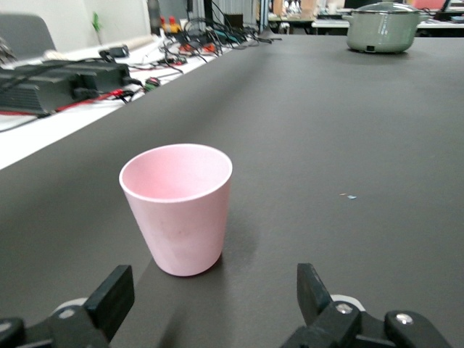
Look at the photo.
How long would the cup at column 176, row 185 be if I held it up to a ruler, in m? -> 0.100 metres
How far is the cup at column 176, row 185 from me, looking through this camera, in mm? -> 236 millimetres
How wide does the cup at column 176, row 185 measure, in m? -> 0.067 metres
